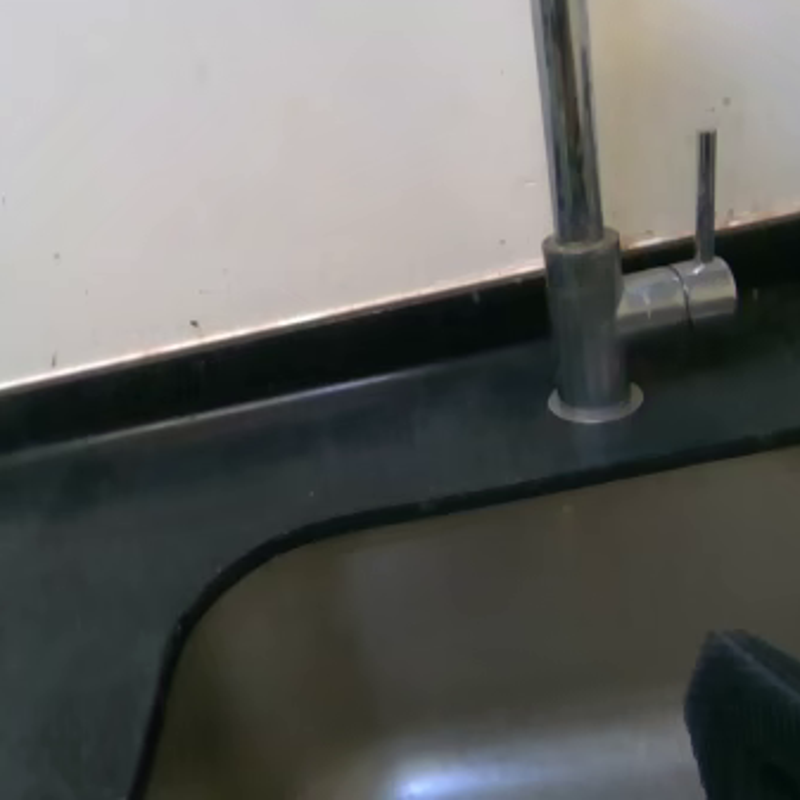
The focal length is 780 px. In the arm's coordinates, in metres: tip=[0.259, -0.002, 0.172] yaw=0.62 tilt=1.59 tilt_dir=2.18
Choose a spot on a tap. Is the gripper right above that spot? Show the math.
Tap: at (578, 229)
Spot straight below the gripper: below the image
Offset right in the image ≈ 0.116 m
Offset up in the image ≈ 0.320 m
Image right, in the arm's axes = (cos(yaw), sin(yaw)) = (cos(0.62), sin(0.62)) = (0.814, 0.581)
Image up, in the arm's axes = (-sin(yaw), cos(yaw)) = (-0.581, 0.814)
Move = offset right × image right + offset up × image up = 0.116 × (0.814, 0.581) + 0.320 × (-0.581, 0.814) = (-0.091, 0.328) m
New position = tip + move = (0.259, -0.002) + (-0.091, 0.328) = (0.168, 0.326) m
Length of the move = √((-0.091)² + 0.328²) = 0.340 m
Lined up (within 0.02 m)? 0.340 ≥ 0.02, so no
